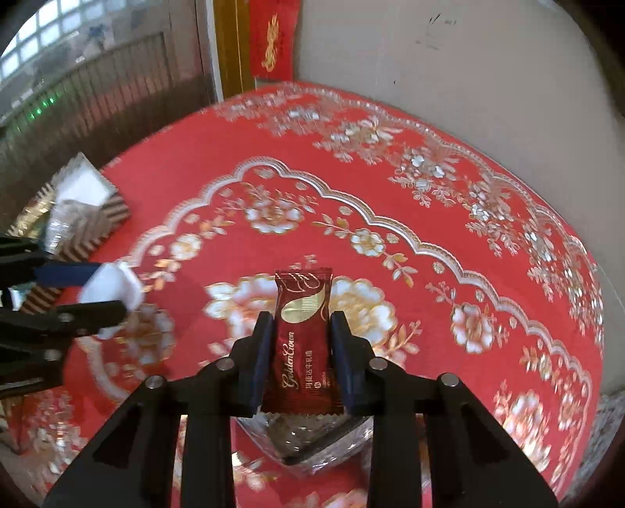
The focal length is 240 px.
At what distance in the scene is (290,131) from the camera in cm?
30.3

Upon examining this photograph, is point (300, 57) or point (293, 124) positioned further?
point (300, 57)

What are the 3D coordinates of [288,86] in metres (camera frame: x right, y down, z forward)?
(-0.026, -0.372, 0.433)

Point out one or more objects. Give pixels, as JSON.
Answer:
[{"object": "clear-wrapped snack", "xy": [309, 437]}]

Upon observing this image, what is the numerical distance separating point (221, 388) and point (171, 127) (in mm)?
424

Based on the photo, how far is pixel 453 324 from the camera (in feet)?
0.514

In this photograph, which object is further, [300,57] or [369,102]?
[300,57]

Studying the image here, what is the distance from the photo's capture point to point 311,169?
0.252 metres

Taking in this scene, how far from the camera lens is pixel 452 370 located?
0.448 feet

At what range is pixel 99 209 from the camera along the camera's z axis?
0.172 metres

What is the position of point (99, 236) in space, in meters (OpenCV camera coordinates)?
(-0.207, -0.021, 0.185)

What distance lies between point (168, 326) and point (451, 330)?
0.214 meters

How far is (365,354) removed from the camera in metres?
0.082

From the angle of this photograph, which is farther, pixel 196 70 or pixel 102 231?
pixel 196 70

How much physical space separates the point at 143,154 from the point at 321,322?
35.4cm

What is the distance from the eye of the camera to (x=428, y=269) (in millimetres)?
184

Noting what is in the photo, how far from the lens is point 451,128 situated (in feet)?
1.126

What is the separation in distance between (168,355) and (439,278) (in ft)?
0.722
